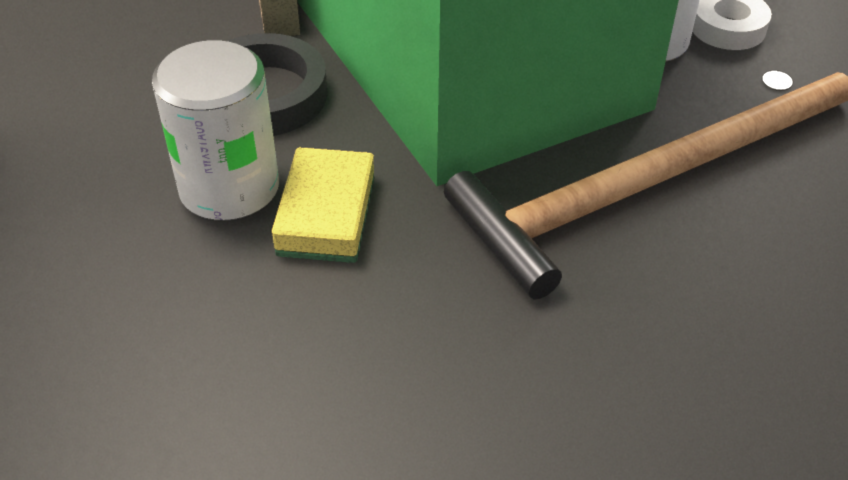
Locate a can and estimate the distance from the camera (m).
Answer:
(217, 128), 0.660 m

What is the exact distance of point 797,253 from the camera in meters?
0.71

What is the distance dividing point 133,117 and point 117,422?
29.1cm

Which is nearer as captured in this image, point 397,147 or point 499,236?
point 499,236

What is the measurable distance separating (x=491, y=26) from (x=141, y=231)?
11.28 inches

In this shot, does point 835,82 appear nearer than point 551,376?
No

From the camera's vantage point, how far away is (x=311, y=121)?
2.636 feet

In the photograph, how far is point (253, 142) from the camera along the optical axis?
68.5 centimetres

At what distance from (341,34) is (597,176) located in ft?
0.84

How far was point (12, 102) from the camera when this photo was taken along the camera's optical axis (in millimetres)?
818

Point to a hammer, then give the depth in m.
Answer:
[620, 182], 0.723 m

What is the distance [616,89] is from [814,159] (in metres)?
0.16

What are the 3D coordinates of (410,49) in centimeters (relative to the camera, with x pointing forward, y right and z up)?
(70.8, -1.0, 13.4)

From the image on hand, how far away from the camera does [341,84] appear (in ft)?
2.74

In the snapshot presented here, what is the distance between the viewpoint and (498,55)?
2.268ft

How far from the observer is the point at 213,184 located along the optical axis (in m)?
0.69

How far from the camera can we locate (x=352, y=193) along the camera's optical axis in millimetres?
710

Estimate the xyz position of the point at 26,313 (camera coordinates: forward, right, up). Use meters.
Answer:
(0.667, -0.264, -0.049)

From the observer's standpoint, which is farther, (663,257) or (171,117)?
(663,257)
